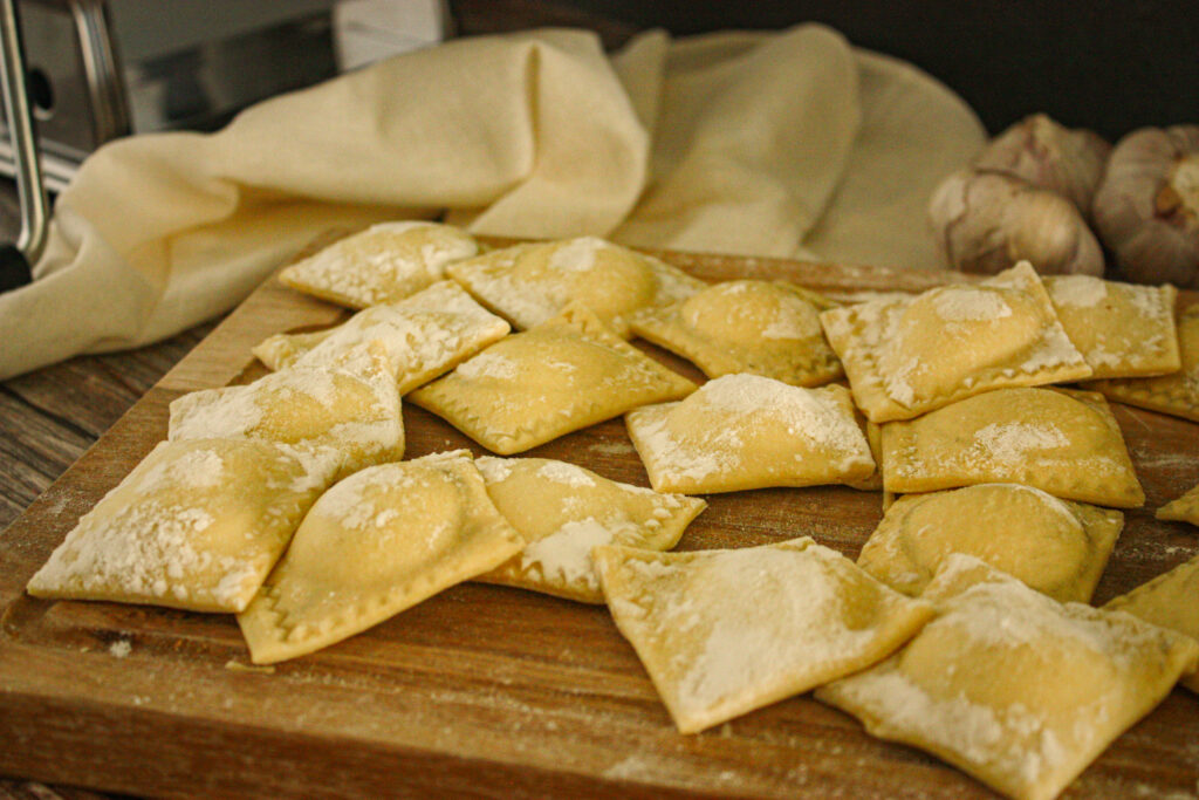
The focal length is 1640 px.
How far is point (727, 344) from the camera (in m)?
0.42
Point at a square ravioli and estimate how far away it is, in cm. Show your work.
Position in the image: (751, 623)
Edge pixels: (616, 623), (933, 612)
Size in the image = √((933 − 616)² + (623 − 612)²) = 317 px
Real size ≈ 6.3 cm
Distance from the camera = focal length × real size / size in the image = 1640 × 6.3 / 317 = 32.6 cm
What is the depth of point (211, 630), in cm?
33.3
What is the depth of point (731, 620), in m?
0.33
